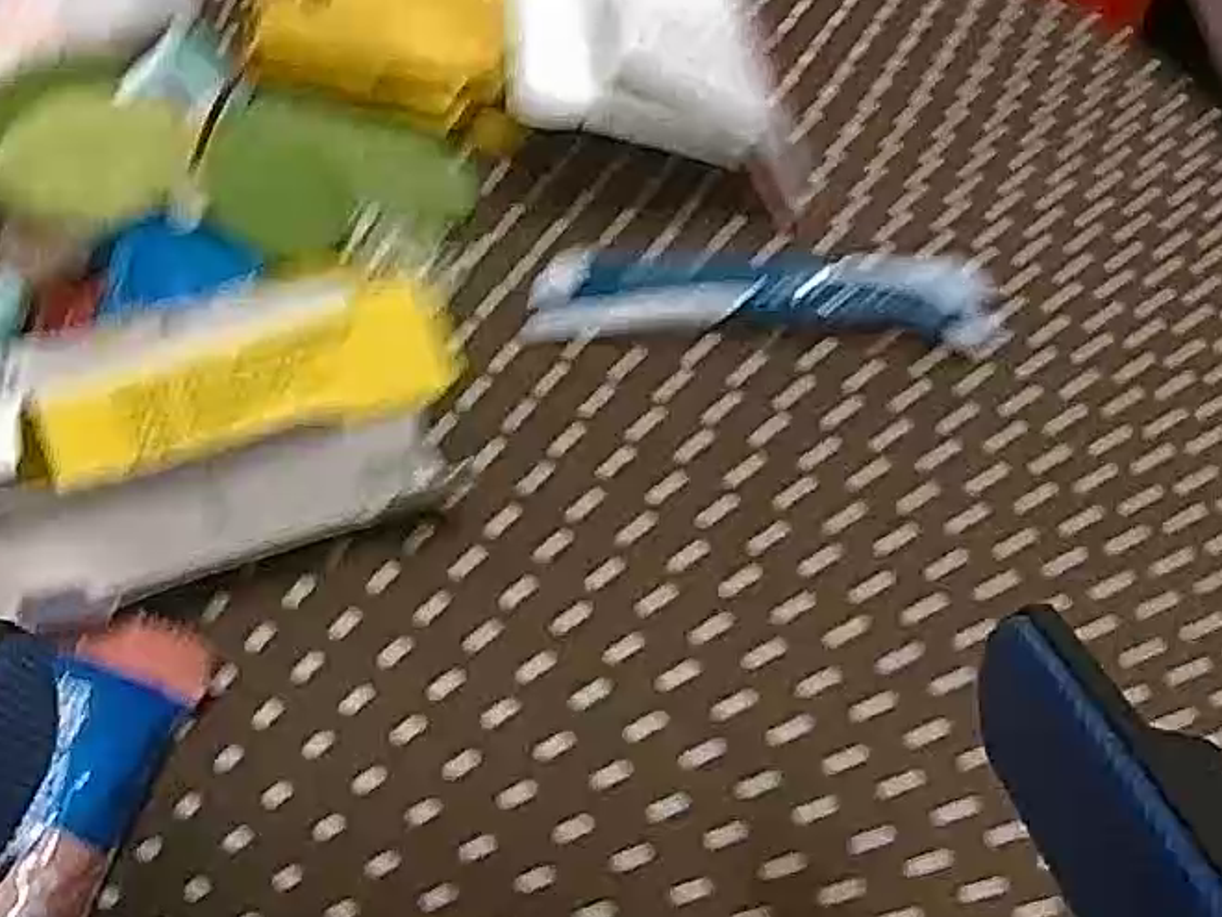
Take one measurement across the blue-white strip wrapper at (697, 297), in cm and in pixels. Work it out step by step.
True size: about 11.0 cm
Edge pixels: (527, 293), (1001, 305)
Size in pixels = sqrt((1001 - 527)^2 + (305 - 293)^2) = 474 px
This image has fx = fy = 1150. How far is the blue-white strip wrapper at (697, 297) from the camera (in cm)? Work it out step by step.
Depth = focal length * true size / size in pixels = 1150 * 11.0 / 474 = 26.7 cm
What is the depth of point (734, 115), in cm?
24.5
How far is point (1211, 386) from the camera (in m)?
0.237
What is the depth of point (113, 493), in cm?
17.9
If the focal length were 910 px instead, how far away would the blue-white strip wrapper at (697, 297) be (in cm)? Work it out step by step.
Depth = focal length * true size / size in pixels = 910 * 11.0 / 474 = 21.1 cm
